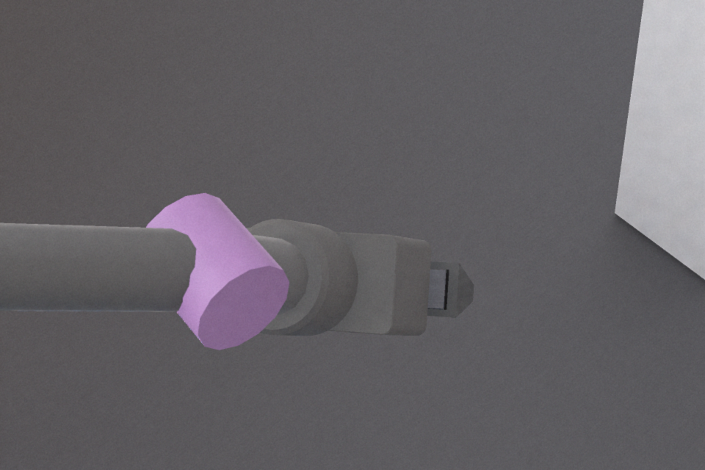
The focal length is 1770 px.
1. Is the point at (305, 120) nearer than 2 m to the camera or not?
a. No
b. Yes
a. No
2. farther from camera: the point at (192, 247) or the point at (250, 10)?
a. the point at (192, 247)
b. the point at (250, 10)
b. the point at (250, 10)
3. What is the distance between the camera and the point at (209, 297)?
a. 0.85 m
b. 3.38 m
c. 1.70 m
a. 0.85 m
